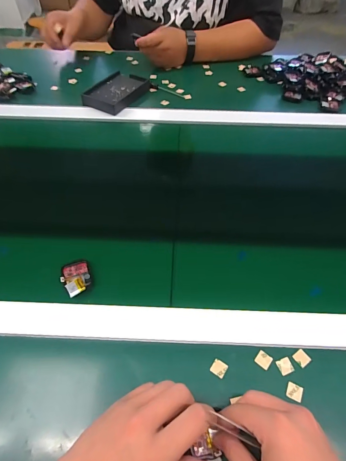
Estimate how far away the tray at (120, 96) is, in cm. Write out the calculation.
Edge pixels: (82, 103), (150, 83)
Actual size ~ 15.7 cm
Size in pixels = sqrt((150 - 82)**2 + (103 - 83)**2) = 71 px
Focal length ~ 300 px
Depth = focal length * actual size / size in pixels = 300 * 15.7 / 71 = 66.3 cm
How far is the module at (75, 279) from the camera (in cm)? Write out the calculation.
Edge pixels: (73, 262), (72, 298)
Actual size ~ 4.6 cm
Size in pixels = sqrt((73 - 72)**2 + (298 - 262)**2) = 36 px
Depth = focal length * actual size / size in pixels = 300 * 4.6 / 36 = 38.3 cm
